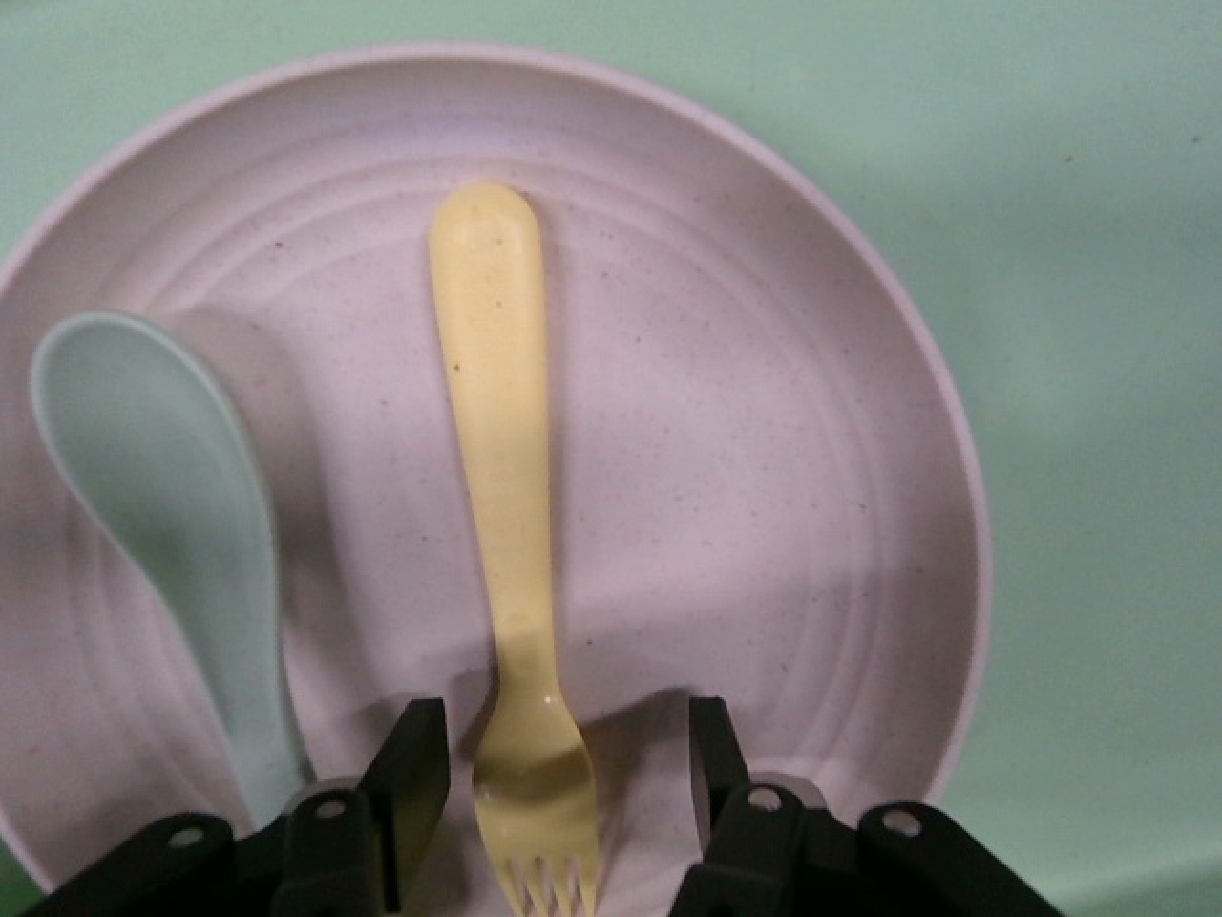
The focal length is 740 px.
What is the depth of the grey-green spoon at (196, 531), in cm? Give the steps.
Real span ≈ 8.1 cm
Edge pixels: (78, 317), (293, 705)
Span in pixels = √((293 - 78)² + (705 - 317)²) = 444 px
Depth = focal length × real span / span in pixels = 740 × 8.1 / 444 = 13.5 cm
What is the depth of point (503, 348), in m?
0.14
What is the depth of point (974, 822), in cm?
17.2
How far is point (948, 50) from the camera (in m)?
0.15
